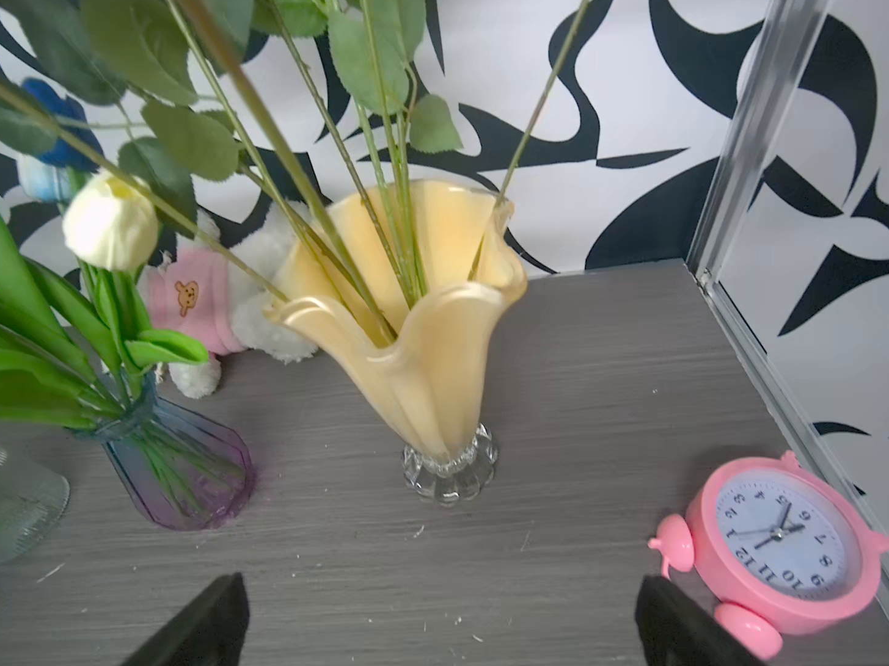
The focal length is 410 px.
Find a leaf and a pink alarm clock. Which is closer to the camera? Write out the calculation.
Leaf: at (202, 146), depth: about 18.8 cm
Pink alarm clock: at (781, 547), depth: about 28.4 cm
Compare the depths: 18.8 < 28.4
Closer: leaf
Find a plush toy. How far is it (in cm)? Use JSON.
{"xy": [202, 298], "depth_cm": 47.9}
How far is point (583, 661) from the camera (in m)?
0.283
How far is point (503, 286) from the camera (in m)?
0.216
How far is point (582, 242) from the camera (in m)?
0.543
